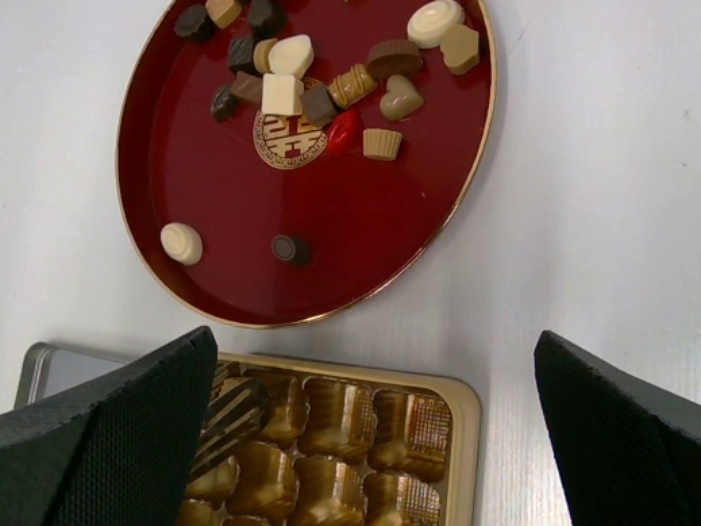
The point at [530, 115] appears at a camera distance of 31.9 centimetres.
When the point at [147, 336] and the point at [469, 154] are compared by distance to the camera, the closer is the point at [469, 154].
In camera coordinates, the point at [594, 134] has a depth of 30.0 centimetres.
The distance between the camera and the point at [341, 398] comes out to 30.0 centimetres.
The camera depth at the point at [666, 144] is 28.2 centimetres.
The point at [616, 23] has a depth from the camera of 30.5 centimetres.
